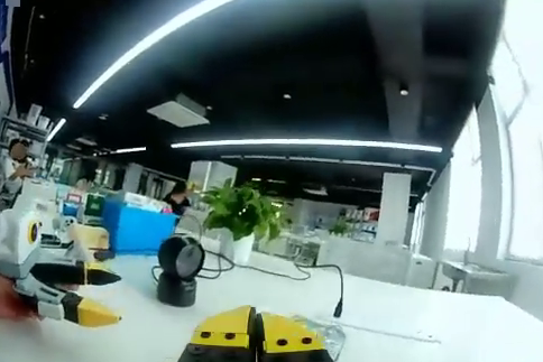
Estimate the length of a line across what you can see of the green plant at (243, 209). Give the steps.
Real span: about 27.2 cm
Opposite edges: (210, 210), (279, 208)
Span in the image = sqrt((279 - 210)^2 + (210 - 208)^2) = 69 px
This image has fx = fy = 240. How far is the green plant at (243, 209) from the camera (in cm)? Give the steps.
Distance = focal length * real span / span in the image = 240 * 27.2 / 69 = 94.6 cm
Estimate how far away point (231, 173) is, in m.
5.453
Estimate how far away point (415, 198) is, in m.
5.164
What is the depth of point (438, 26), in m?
1.260
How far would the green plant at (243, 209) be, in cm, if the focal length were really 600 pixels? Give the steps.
Distance = focal length * real span / span in the image = 600 * 27.2 / 69 = 236.5 cm
